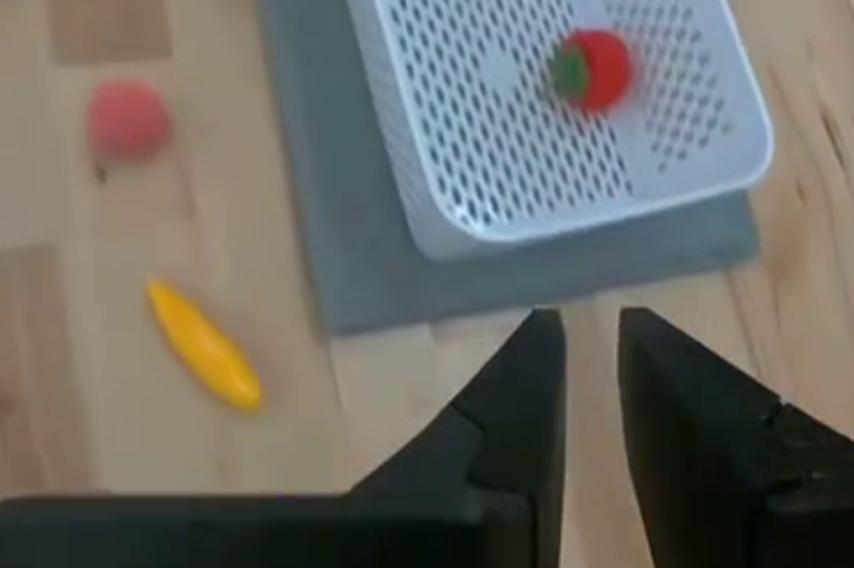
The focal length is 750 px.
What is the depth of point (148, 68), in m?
0.322
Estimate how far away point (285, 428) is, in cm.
30.1
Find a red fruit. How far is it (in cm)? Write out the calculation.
Position in the image: (130, 125)
Edges: (130, 81), (130, 160)
Size in the image = 160 - 81 = 79 px
True size ≈ 3.1 cm
Distance = focal length × true size / size in the image = 750 × 3.1 / 79 = 29.4 cm
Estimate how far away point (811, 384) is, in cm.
38.6
